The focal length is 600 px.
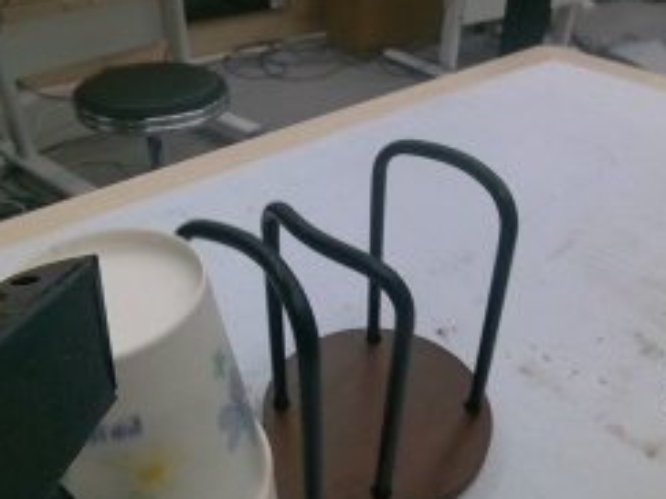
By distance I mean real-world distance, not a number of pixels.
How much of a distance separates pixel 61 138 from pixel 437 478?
75.96 inches

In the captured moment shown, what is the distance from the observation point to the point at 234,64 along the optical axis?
98.33 inches

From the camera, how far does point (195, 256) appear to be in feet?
0.51

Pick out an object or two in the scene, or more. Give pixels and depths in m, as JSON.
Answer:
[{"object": "cup", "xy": [176, 409], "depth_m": 0.140}]

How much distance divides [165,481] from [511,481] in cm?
17.0

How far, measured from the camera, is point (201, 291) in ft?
0.48

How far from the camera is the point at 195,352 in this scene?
0.14m

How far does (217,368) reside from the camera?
0.496ft

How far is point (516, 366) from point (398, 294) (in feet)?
0.55

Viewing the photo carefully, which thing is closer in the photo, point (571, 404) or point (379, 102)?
point (571, 404)

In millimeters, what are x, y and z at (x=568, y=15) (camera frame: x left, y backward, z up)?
(-1023, -2602, 1016)

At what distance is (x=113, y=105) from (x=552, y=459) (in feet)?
3.49

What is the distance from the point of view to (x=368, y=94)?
2236 millimetres

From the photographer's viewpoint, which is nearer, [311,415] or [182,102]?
[311,415]

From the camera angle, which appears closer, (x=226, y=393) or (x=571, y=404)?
(x=226, y=393)

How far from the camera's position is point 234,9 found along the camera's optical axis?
2.63 meters

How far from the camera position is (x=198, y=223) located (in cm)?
18.6

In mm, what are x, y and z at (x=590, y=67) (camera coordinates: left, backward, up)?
(-314, -729, 222)
